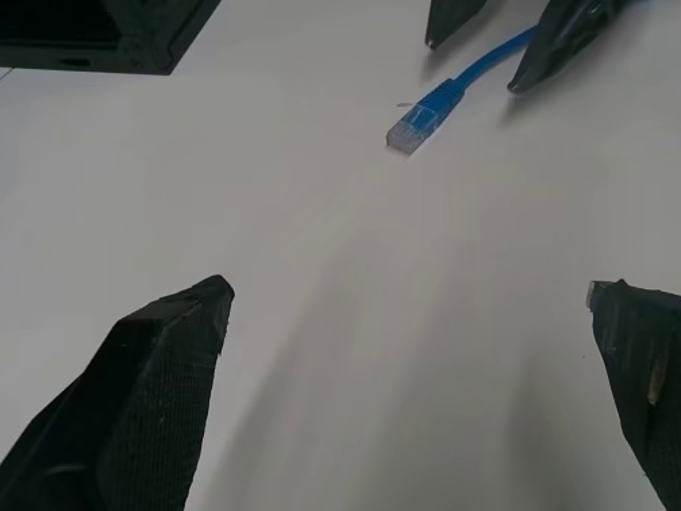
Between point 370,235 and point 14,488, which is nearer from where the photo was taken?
point 14,488

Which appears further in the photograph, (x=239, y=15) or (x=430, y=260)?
(x=239, y=15)

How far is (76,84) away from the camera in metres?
0.293

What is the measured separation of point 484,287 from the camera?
171 mm

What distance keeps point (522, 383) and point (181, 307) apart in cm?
10.5

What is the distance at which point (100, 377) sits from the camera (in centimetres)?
6.8

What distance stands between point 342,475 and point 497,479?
0.138 ft

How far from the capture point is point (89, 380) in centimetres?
6.8

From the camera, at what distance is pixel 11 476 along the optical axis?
0.059 meters

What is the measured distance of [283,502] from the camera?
0.147 metres

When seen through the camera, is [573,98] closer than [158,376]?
No

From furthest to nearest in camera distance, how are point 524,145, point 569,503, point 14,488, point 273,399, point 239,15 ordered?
point 239,15
point 524,145
point 273,399
point 569,503
point 14,488

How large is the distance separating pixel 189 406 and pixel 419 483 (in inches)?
3.32

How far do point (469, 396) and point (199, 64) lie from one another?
22.1cm

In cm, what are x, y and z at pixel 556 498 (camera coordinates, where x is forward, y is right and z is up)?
(13.1, 5.4, -6.1)

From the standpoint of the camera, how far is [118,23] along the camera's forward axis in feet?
0.868

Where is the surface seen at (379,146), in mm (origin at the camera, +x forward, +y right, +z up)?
(216, 16, 44)

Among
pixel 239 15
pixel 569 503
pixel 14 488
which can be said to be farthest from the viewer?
pixel 239 15

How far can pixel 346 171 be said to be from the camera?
8.37 inches

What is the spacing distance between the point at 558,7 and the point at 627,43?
2.53 inches

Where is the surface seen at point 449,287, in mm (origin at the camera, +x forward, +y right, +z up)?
(174, 36, -10)

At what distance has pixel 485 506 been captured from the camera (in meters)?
0.135

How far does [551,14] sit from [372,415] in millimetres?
149
